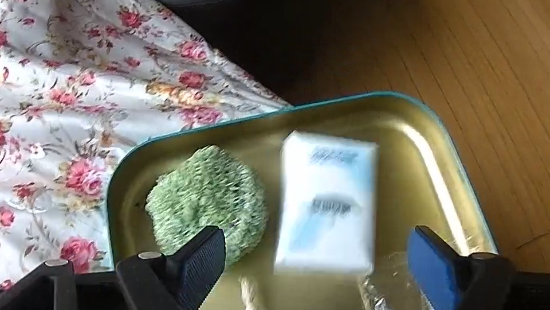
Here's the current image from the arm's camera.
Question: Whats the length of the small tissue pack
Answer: 2.9 inches

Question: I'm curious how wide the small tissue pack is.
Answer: 1.9 inches

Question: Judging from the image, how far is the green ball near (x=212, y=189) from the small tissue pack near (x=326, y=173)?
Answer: 2.5 inches

